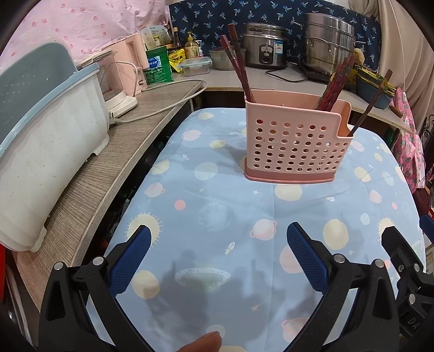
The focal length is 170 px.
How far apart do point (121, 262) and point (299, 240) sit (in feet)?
0.336

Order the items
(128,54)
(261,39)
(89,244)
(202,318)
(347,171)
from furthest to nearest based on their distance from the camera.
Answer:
(261,39)
(128,54)
(347,171)
(89,244)
(202,318)

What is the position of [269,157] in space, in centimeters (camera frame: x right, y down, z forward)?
(8.2, -2.9, 25.4)

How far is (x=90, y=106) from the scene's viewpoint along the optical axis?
22.6cm

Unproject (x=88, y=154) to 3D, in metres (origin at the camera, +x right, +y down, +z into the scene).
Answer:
(-0.266, -0.043, 0.267)

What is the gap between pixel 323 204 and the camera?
24.4 cm

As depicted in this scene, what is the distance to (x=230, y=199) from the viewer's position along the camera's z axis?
0.905ft

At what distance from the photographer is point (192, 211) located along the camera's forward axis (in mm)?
267

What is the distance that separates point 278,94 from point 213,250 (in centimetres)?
25.7

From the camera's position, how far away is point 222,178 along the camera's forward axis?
30.6 cm

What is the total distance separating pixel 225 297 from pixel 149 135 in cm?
32.4

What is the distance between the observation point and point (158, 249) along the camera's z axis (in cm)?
22.7

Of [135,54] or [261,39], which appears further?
[261,39]

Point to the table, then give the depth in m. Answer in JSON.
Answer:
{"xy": [206, 195], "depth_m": 0.285}

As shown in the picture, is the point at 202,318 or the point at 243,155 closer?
the point at 202,318

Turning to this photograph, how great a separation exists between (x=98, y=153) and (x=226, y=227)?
0.312 m

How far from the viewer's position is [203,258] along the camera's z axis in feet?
0.701

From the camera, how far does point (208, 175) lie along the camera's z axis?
31.4cm

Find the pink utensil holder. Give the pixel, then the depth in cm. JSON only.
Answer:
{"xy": [294, 141], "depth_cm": 22.5}
